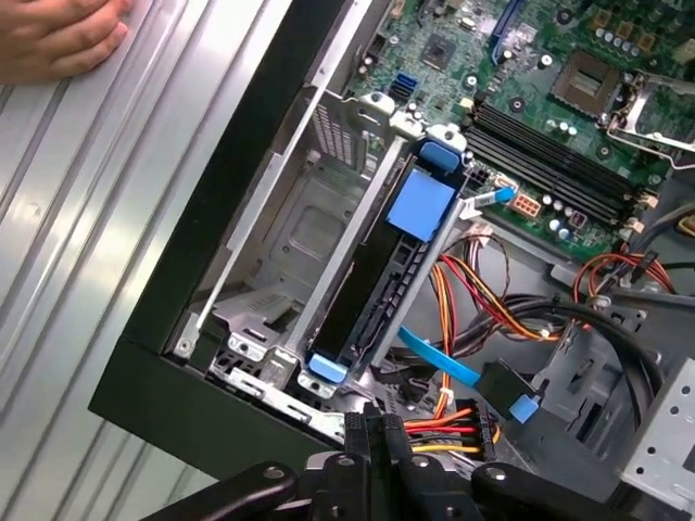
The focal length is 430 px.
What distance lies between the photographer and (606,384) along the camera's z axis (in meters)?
0.33

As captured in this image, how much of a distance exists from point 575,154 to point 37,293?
1.456ft

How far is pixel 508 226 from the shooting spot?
1.100 ft

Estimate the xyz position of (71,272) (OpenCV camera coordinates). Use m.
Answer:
(-0.230, 0.006, 0.354)

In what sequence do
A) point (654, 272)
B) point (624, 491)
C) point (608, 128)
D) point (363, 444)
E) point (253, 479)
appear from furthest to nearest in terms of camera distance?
point (608, 128)
point (654, 272)
point (624, 491)
point (363, 444)
point (253, 479)

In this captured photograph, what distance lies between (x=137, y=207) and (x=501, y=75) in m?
0.31

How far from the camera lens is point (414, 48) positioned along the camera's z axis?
1.063 ft

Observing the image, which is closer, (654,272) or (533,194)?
(654,272)

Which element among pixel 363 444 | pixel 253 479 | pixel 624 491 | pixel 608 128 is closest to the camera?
pixel 253 479

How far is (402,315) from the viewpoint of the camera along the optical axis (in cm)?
20.0

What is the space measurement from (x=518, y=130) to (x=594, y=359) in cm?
17.2

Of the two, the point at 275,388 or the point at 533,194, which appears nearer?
the point at 275,388

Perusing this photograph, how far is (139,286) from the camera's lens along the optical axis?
1.165 ft

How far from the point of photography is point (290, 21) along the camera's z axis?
171 mm

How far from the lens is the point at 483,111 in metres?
0.32

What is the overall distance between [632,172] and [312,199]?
0.25 m

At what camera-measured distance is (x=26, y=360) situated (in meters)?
0.36

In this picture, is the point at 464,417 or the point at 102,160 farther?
the point at 102,160

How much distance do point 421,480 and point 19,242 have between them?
39.2 centimetres

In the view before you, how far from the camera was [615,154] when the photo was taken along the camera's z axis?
1.065 feet

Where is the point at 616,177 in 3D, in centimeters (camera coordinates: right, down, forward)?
(20.2, -6.7, 31.9)

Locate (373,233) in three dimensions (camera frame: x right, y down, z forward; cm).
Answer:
(1.1, -1.4, 19.3)

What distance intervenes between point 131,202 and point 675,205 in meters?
0.43
